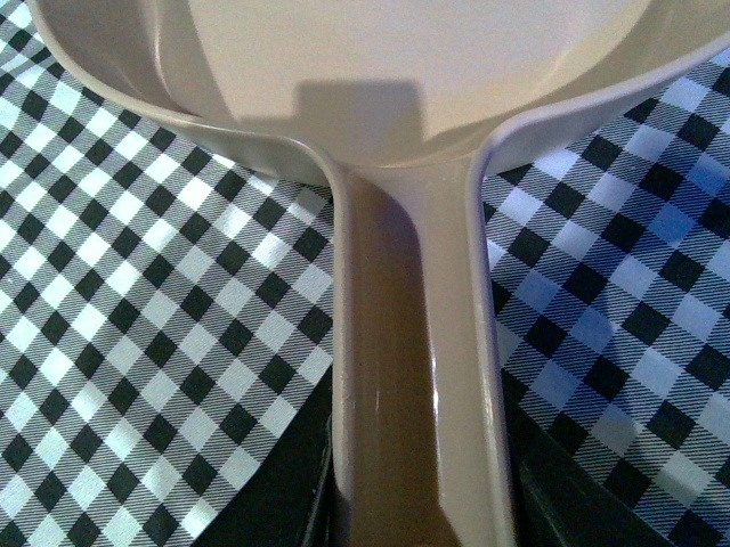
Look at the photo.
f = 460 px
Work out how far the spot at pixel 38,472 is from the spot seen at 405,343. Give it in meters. 0.151
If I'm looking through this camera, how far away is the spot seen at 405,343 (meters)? 0.094
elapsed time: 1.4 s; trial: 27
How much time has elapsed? The elapsed time is 1.4 s.
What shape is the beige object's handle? Long, straight and grooved
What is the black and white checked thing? It is a piece of gingham-patterned cloth or covering.
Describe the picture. A glossy beige object with a wide hollow part and a grooved handle is seen close up over a black and white checked surface.
